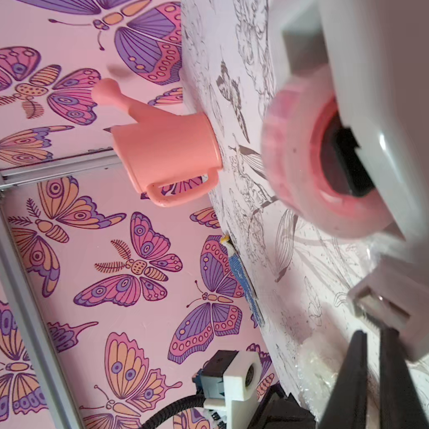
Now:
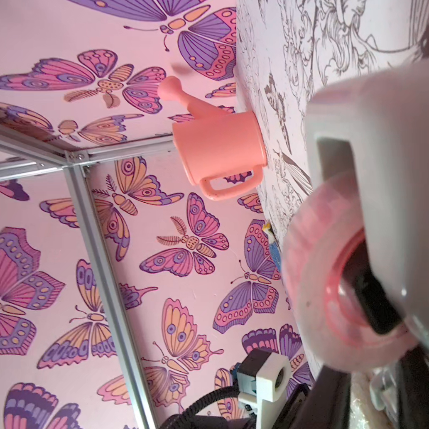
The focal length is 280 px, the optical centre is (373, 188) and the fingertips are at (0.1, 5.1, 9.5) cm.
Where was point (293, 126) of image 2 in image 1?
[250, 110]
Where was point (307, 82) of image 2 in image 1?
[263, 56]
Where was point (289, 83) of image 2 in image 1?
[244, 64]
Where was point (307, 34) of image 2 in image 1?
[261, 4]
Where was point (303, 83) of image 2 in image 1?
[258, 58]
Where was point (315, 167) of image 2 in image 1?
[284, 67]
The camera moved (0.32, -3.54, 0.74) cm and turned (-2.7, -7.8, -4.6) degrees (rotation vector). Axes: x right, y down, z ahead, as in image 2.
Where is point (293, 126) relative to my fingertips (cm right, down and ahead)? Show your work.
Match in image 1: (250, 110)
Lens distortion: small
Without the rotation = (250, 110) rotated by (2.7, 7.8, 4.6) degrees = (299, 92)
Parallax in y = 92 - 126 = -34 px
Pixels from centre = 92 - 188 = -96 px
Depth = (focal length × move down - pixels from centre × move ahead) / parallax = (280 × (-3.54) - (-96) × 0.74) / (-34) = (-991.2 - (-71.04)) / (-34) = -920.16 / (-34) = 27.1 cm
Right of the camera ≈ -7.7 cm
Down from the camera ≈ -5.6 cm
From the fingertips = (right, down, depth) - fingertips = (-7.7, -5.6, 27.1) - (0.1, 5.1, 9.5) = (-7.8, -10.7, 17.6) cm
Between the fingers? no
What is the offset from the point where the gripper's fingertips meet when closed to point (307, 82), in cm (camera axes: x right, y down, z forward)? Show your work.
Match in image 1: (263, 56)
Lens distortion: small
Without the rotation = (263, 56) rotated by (2.7, 7.8, 4.6) degrees = (314, 38)
Parallax in y = 38 - 82 = -44 px
Pixels from centre = 38 - 188 = -150 px
Depth = (focal length × move down - pixels from centre × move ahead) / parallax = (280 × (-3.54) - (-150) × 0.74) / (-44) = (-991.2 - (-111)) / (-44) = -880.2 / (-44) = 20.0 cm
Right of the camera ≈ -4.7 cm
Down from the camera ≈ -7.0 cm
From the fingertips = (right, down, depth) - fingertips = (-4.7, -7.0, 20.0) - (0.1, 5.1, 9.5) = (-4.8, -12.1, 10.5) cm
Between the fingers? no
